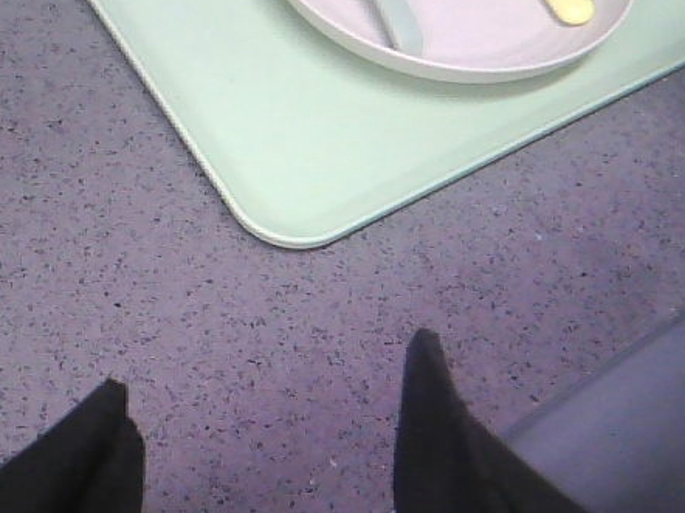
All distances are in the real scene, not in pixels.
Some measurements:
(1) Between the spot at pixel column 572, row 261 and the spot at pixel column 28, row 186, what's the distance? Tell me briefly.
Solution: Just about 0.260 m.
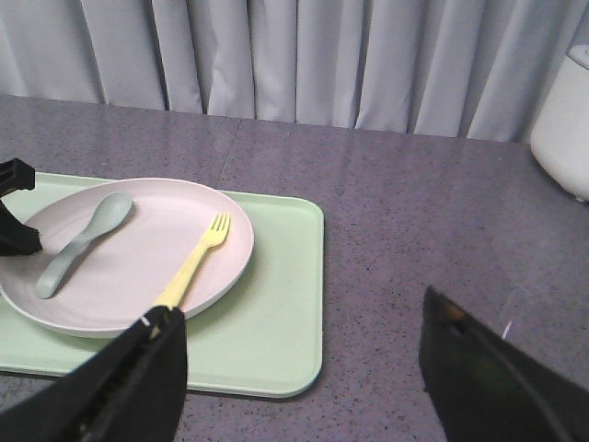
(2) Between the spot at pixel column 137, row 298 and the spot at pixel column 14, row 16, what's the distance? Tell me briefly.
Solution: Just about 0.557 m.
